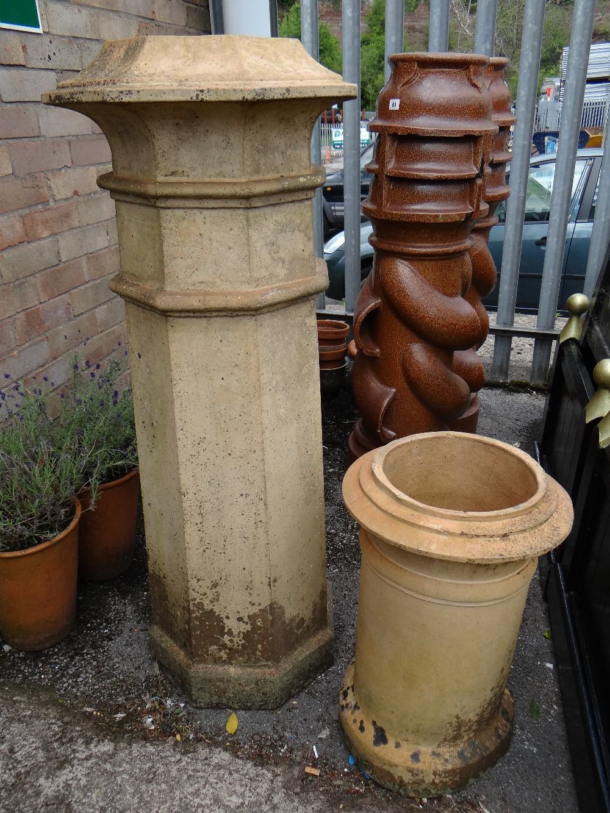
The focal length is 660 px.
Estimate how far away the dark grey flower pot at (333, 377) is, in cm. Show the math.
Edge pixels: (346, 356), (322, 398)
Real span ~ 31.8 cm
Span in pixels = sqrt((346 - 322)**2 + (398 - 356)**2) = 48 px
Distance = focal length * real span / span in pixels = 660 * 31.8 / 48 = 437.2 cm
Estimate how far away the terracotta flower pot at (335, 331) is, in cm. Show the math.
Edge pixels: (317, 333), (349, 333)
Real span ~ 21.3 cm
Span in pixels = 349 - 317 = 32 px
Distance = focal length * real span / span in pixels = 660 * 21.3 / 32 = 439.3 cm
